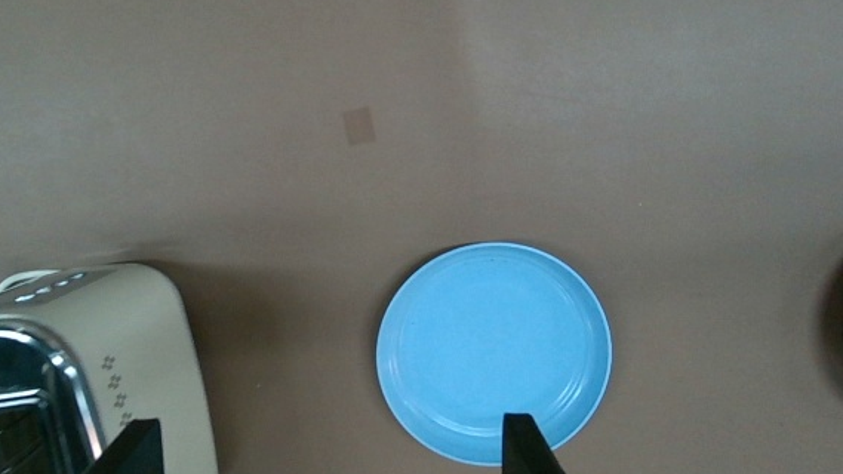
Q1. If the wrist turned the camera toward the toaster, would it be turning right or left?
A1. Left.

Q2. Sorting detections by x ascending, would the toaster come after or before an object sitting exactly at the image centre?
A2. Before.

